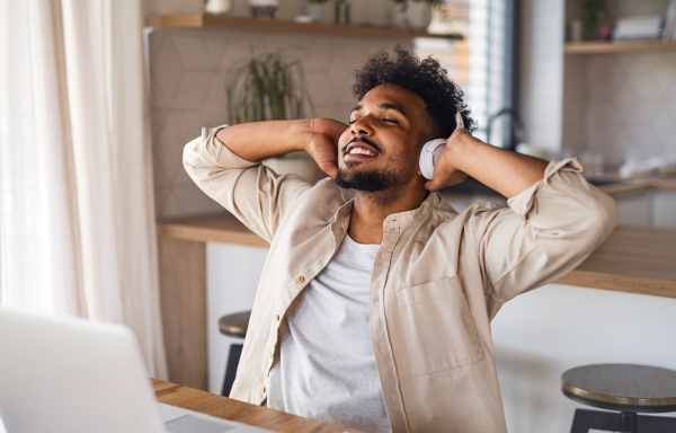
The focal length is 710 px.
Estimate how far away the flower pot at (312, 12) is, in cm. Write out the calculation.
Edges: (302, 12), (323, 12)
Real span ≈ 8.5 cm
Span in pixels = 323 − 302 = 21 px
Distance from the camera = focal length × real span / span in pixels = 710 × 8.5 / 21 = 287.4 cm
